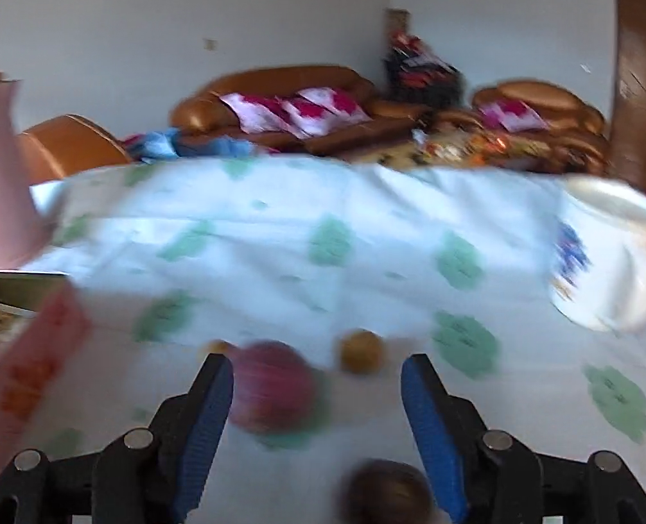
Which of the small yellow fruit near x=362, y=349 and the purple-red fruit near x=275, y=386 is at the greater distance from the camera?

the small yellow fruit

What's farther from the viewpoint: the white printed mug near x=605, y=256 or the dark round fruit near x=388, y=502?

the white printed mug

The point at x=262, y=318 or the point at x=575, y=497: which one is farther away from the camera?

the point at x=262, y=318

